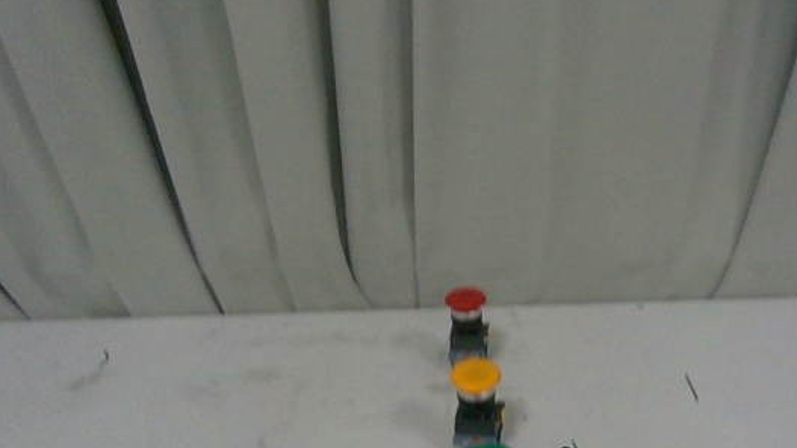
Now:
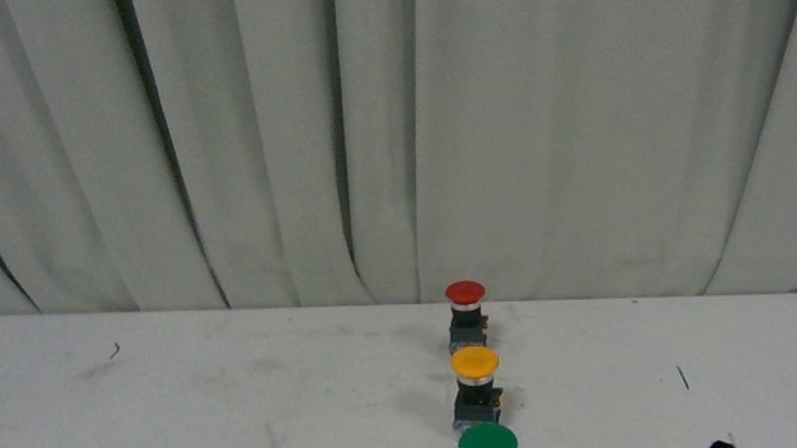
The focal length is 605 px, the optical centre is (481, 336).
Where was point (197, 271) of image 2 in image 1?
[189, 277]
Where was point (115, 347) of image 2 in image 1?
[104, 355]
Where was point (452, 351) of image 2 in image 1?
[453, 362]
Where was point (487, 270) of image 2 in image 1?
[488, 274]
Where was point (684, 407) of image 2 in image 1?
[693, 420]
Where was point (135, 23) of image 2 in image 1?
[120, 21]
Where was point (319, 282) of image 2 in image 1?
[315, 288]
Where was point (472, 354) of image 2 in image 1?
[473, 368]
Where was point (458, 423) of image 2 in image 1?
[459, 437]
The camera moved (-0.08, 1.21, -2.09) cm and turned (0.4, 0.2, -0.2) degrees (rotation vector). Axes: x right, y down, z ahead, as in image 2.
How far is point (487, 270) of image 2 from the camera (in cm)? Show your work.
In image 1: (488, 274)
Lens distortion: small
Corrected for the turn = (488, 274) rotated by (-0.4, -0.2, 0.2) degrees = (486, 278)
Disparity in y = 278 − 270 = 8 px, too small to triangulate
Depth by eye ≈ 68.1 cm
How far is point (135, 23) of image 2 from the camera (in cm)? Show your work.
In image 1: (120, 21)
Lens distortion: small
Corrected for the turn = (120, 21) rotated by (-0.4, -0.2, 0.2) degrees = (120, 24)
Disparity in x = 120 − 135 = -15 px
Pixels from centre = 120 − 481 = -361 px
Depth = (focal length × move right − pixels from centre × move ahead) ÷ disparity = (605 × (-0.08) − (-361) × (-2.09)) ÷ (-15) = (-48.4 − 754.49) ÷ (-15) = -802.89 ÷ (-15) = 53.5 cm
